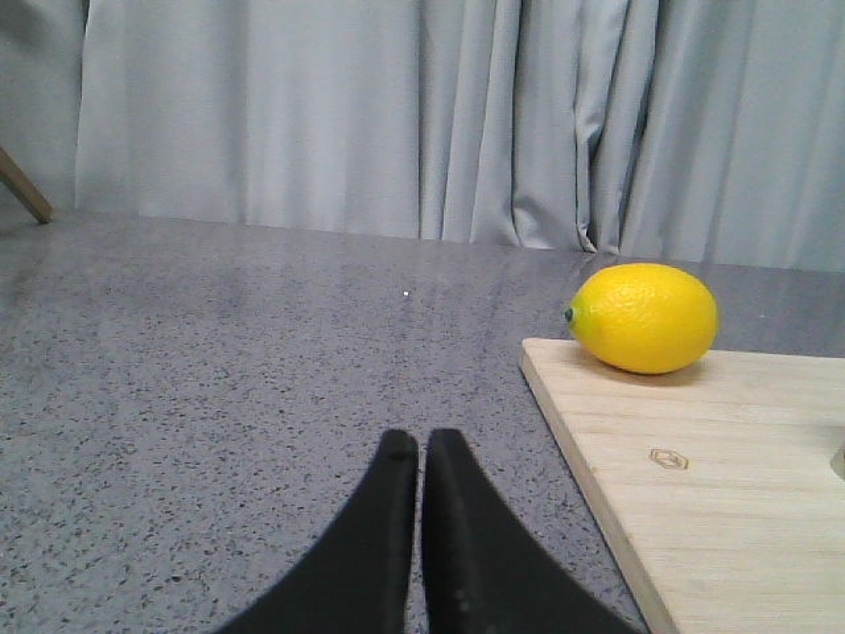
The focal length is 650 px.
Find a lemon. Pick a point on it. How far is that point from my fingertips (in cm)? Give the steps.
Where the fingertips would meet: pixel (421, 475), depth ≈ 11.6 cm
Lemon: pixel (643, 316), depth ≈ 35.7 cm
Forward = object depth − fingertip depth = 35.7 − 11.6 = 24.1 cm
Right of the fingertips ≈ 12.1 cm
Down from the fingertips ≈ -1.9 cm
Total distance = √(forward² + right² + down²) = √(24.1² + 12.1² + (-1.9)²) = 27.0 cm
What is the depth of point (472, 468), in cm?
9.7
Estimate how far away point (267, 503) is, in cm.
27.4
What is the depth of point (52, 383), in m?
0.353
